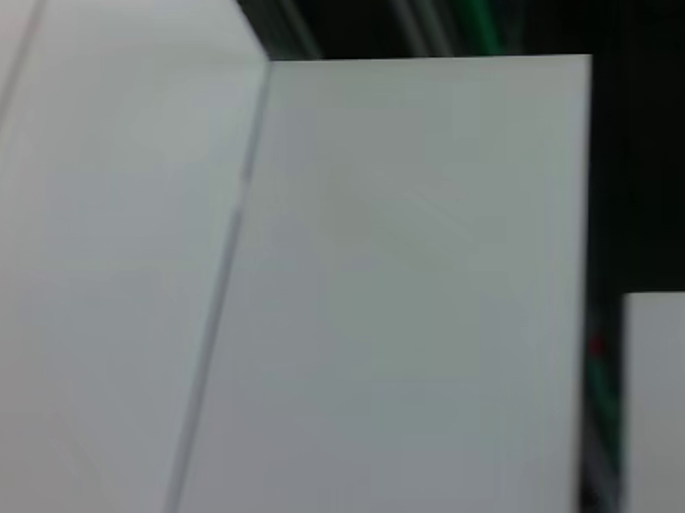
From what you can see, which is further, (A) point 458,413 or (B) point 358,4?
(B) point 358,4

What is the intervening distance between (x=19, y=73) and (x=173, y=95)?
27.7 cm

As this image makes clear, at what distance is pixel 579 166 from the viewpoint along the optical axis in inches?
46.32

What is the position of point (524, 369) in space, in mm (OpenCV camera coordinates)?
(186, 116, 1053)

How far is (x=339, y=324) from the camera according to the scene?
3.689 ft

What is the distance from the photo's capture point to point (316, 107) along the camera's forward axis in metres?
1.32

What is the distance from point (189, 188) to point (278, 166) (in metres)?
0.19

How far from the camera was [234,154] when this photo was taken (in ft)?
4.01

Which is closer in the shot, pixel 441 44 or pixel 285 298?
pixel 285 298

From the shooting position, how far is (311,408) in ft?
3.52

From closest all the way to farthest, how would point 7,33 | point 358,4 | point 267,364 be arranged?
point 7,33
point 267,364
point 358,4

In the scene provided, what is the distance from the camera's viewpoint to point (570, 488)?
38.56 inches

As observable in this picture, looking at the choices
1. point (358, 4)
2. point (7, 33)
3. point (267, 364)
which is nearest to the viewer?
point (7, 33)

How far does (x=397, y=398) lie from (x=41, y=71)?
0.47 meters

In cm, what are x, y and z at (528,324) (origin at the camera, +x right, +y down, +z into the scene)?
(19.5, 7.1, 108.0)

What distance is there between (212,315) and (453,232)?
0.936 ft

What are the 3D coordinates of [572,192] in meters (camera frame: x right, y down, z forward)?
(0.259, -0.073, 1.159)

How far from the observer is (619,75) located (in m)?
3.65

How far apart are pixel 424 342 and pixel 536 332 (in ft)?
0.38

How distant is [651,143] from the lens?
373.0cm

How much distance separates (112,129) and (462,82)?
50.0cm

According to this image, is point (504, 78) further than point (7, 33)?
Yes

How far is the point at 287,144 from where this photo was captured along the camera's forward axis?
50.81 inches
